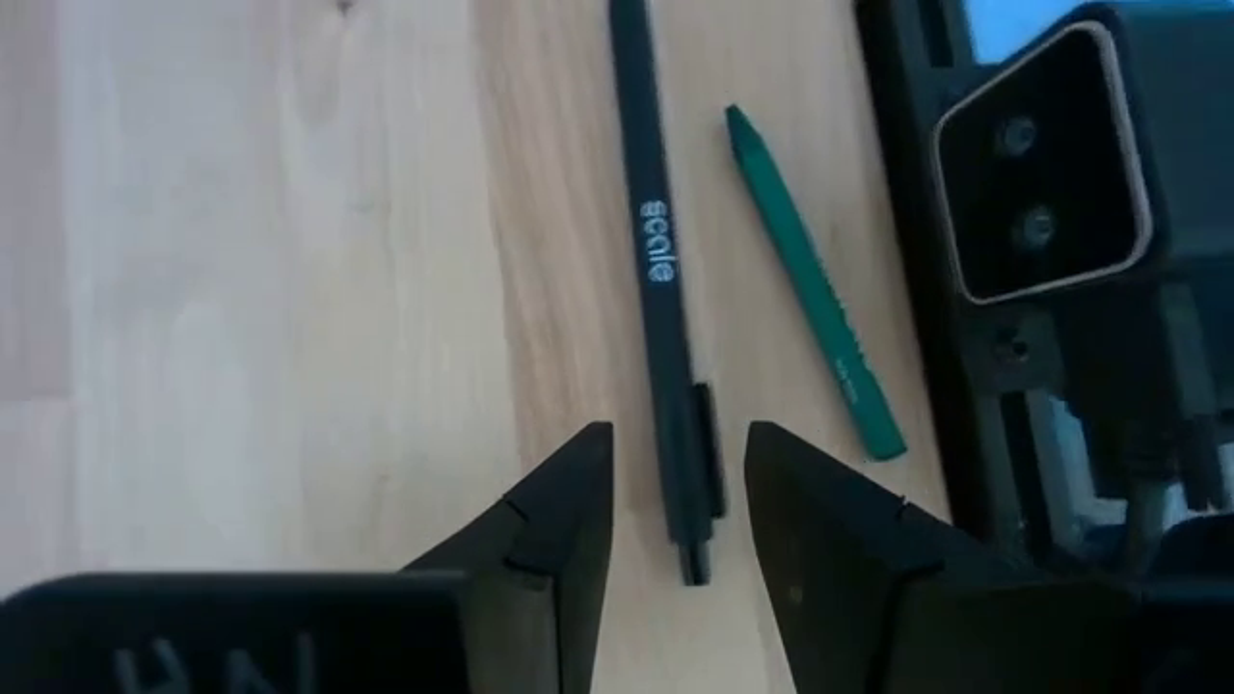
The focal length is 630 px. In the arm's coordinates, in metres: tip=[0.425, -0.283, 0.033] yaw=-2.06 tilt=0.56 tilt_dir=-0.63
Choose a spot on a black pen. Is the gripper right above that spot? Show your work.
Black pen: at (691, 480)
Spot straight below the gripper: (658, 466)
Gap right in the picture ≈ 0.006 m
Gap up in the picture ≈ -0.003 m
Picture right, in the arm's axes = (cos(yaw), sin(yaw)) = (cos(-2.06), sin(-2.06)) = (-0.470, -0.883)
Picture up, in the arm's axes = (-sin(yaw), cos(yaw)) = (0.883, -0.470)
Move = gap right × picture right + gap up × picture up = 0.006 × (-0.470, -0.883) + (-0.003) × (0.883, -0.470) = (-0.005, -0.004) m
Target = tip + move = (0.425, -0.283) + (-0.005, -0.004) = (0.420, -0.287) m
Length of the move = √((-0.005)² + (-0.004)²) = 0.006 m
Lined up (within 0.02 m)? 0.006 < 0.02, so yes
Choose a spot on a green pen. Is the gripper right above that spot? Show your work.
Green pen: at (768, 191)
Spot straight below the gripper: (658, 466)
Gap right in the picture ≈ 0.026 m
Gap up in the picture ≈ 0.062 m
Picture right, in the arm's axes = (cos(yaw), sin(yaw)) = (cos(-2.06), sin(-2.06)) = (-0.470, -0.883)
Picture up, in the arm's axes = (-sin(yaw), cos(yaw)) = (0.883, -0.470)
Move = gap right × picture right + gap up × picture up = 0.026 × (-0.470, -0.883) + 0.062 × (0.883, -0.470) = (0.043, -0.052) m
Target = tip + move = (0.425, -0.283) + (0.043, -0.052) = (0.468, -0.335) m
Length of the move = √(0.043² + (-0.052)²) = 0.067 m
Lined up (within 0.02 m)? 0.067 ≥ 0.02, so no
